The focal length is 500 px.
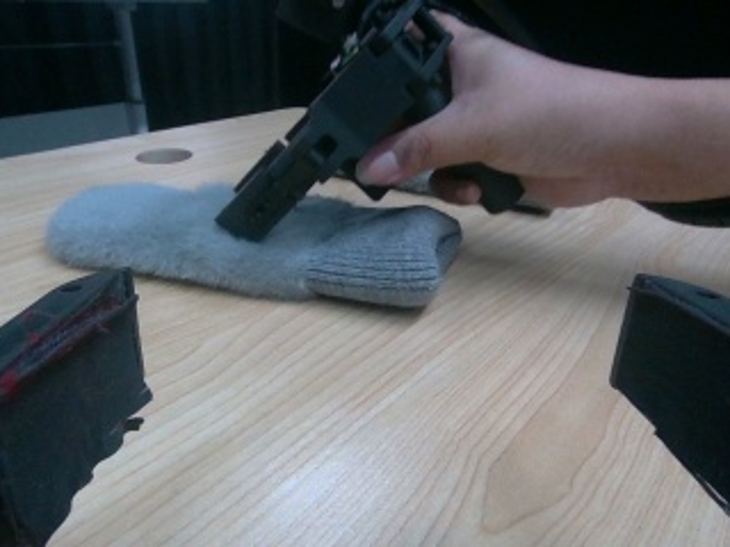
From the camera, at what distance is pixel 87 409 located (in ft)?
0.235

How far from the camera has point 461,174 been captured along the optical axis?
0.256 m

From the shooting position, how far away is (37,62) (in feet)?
2.626

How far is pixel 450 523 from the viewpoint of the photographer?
0.145m

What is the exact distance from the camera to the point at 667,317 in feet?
0.274

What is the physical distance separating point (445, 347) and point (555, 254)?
12.7 cm

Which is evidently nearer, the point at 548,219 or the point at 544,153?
the point at 544,153

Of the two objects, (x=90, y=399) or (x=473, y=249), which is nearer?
(x=90, y=399)

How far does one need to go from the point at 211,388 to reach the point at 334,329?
63 millimetres

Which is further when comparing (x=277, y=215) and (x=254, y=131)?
(x=254, y=131)

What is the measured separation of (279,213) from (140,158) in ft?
0.849

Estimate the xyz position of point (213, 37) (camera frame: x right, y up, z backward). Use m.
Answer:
(-0.298, 0.463, -0.950)

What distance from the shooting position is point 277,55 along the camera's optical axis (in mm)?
1041

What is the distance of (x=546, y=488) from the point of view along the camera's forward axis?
15.9 centimetres

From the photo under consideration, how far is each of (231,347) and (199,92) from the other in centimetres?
91.2

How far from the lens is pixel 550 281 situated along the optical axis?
0.909 ft

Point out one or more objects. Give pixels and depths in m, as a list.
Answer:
- fluffy grey mitten (165, 233): 0.247 m

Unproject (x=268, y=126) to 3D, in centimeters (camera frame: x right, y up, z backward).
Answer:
(-11.1, 16.7, -55.7)
